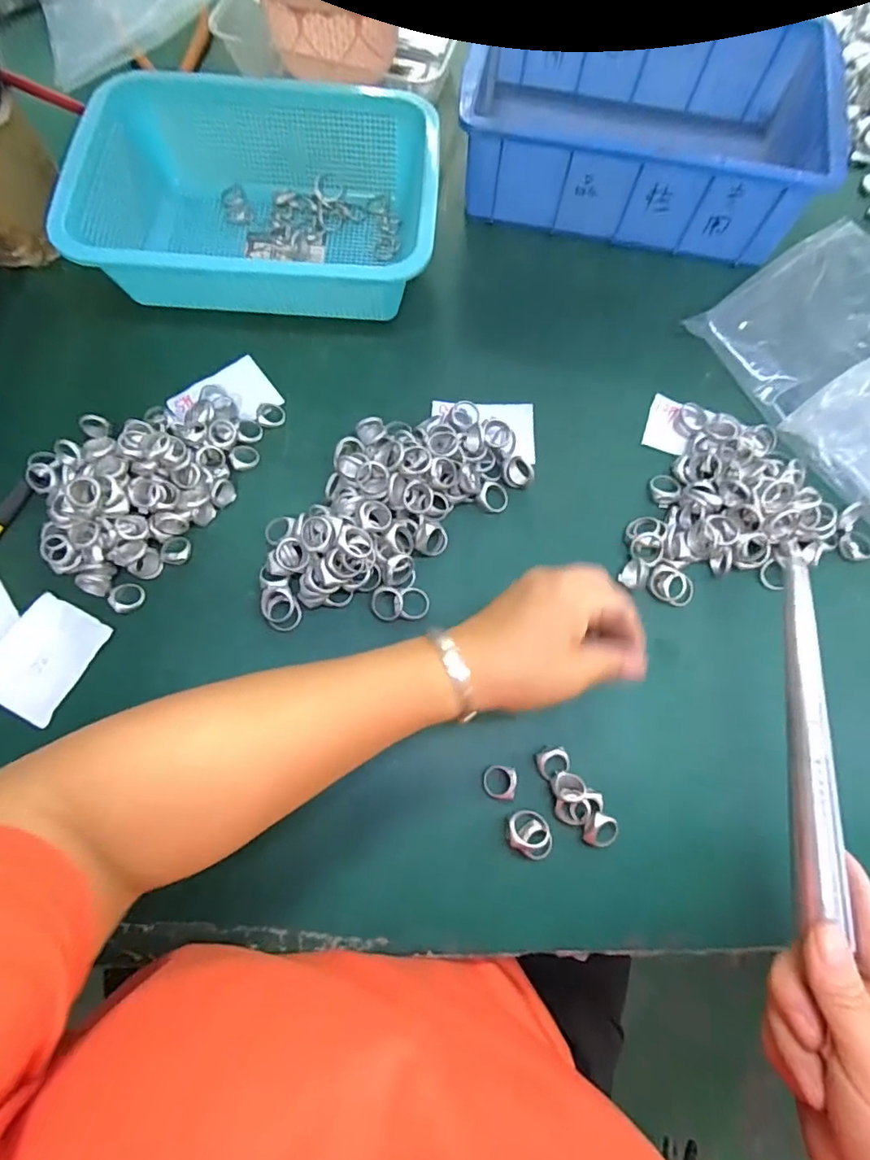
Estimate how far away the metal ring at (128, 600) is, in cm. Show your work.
Edge pixels: (107, 598), (146, 598)
Actual size ≈ 2.6 cm
Size in pixels = 146 − 107 = 39 px
Focal length ≈ 530 px
Depth = focal length × actual size / size in pixels = 530 × 2.6 / 39 = 35.3 cm
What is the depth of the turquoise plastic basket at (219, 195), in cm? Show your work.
Edge pixels: (57, 180), (438, 207)
Actual size ≈ 31.0 cm
Size in pixels = √((438 − 57)² + (207 − 180)²) = 382 px
Depth = focal length × actual size / size in pixels = 530 × 31.0 / 382 = 43.0 cm
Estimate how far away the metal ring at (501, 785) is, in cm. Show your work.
Edge pixels: (499, 765), (499, 801)
Actual size ≈ 2.3 cm
Size in pixels = 801 − 765 = 36 px
Depth = focal length × actual size / size in pixels = 530 × 2.3 / 36 = 33.9 cm
